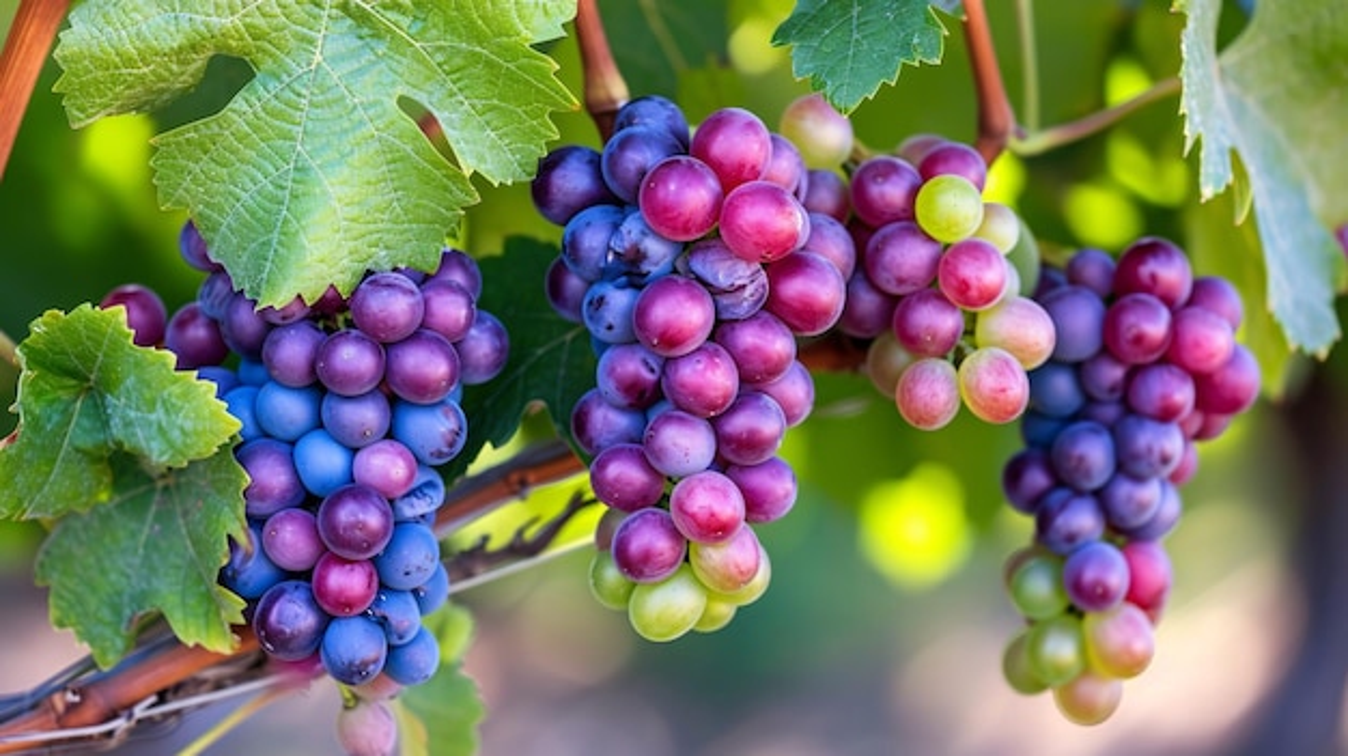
The vine leaf @ [532, 352] appears at a camera distance of 46.8 cm.
The grape cluster @ [687, 347] appears at a camera distance of 40.1 cm.
The single round grape @ [569, 184] appears at a camera distance of 42.2 cm.
The unripe green grape @ [668, 606] appears at a camera distance of 41.1 cm.
The spot at [95, 515] appears at a camera distance of 42.1 cm.
